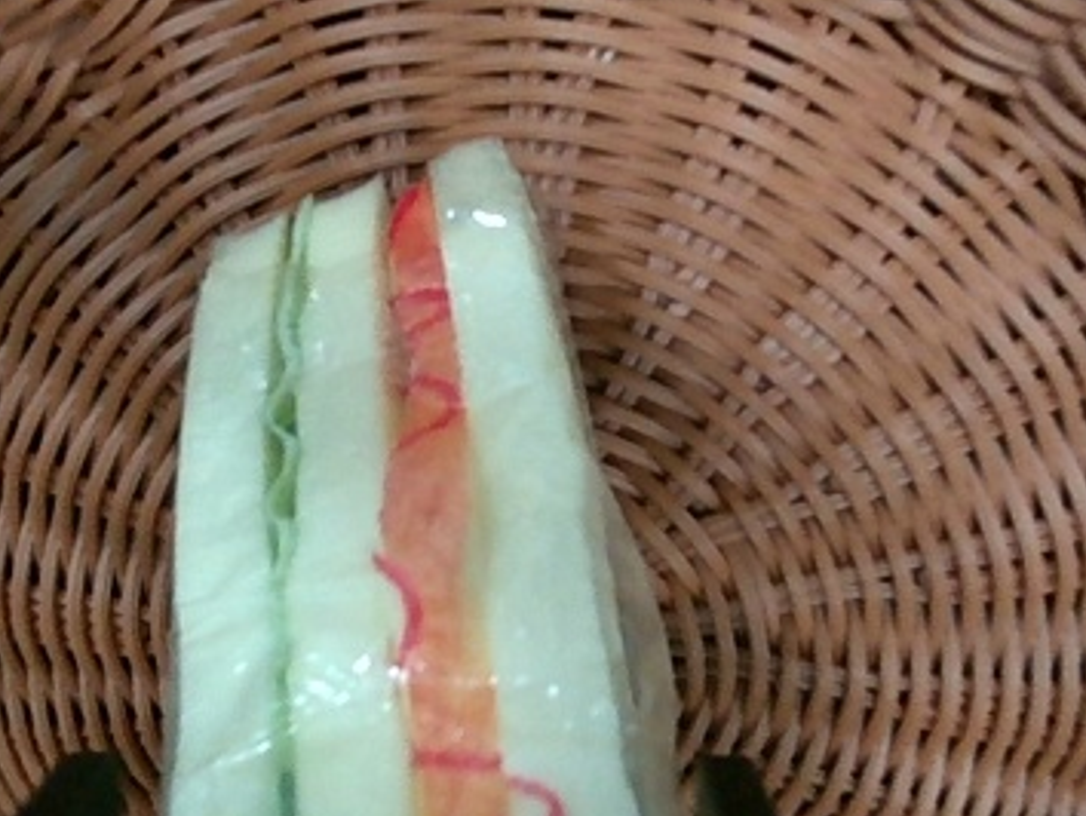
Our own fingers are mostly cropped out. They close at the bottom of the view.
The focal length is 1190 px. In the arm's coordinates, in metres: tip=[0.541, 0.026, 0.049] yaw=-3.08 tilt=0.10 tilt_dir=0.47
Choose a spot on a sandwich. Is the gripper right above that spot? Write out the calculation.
Sandwich: at (409, 645)
Spot straight below the gripper: (417, 792)
Error right in the picture ≈ 0.006 m
Error up in the picture ≈ 0.036 m
Picture right, in the arm's axes = (cos(yaw), sin(yaw)) = (cos(-3.08), sin(-3.08)) = (-0.998, -0.062)
Picture up, in the arm's axes = (-sin(yaw), cos(yaw)) = (0.062, -0.998)
Move = error right × picture right + error up × picture up = 0.006 × (-0.998, -0.062) + 0.036 × (0.062, -0.998) = (-0.004, -0.036) m
New position = tip + move = (0.541, 0.026) + (-0.004, -0.036) = (0.537, -0.010) m
Length of the move = √((-0.004)² + (-0.036)²) = 0.036 m
Lined up (within 0.02 m)? 0.036 ≥ 0.02, so no
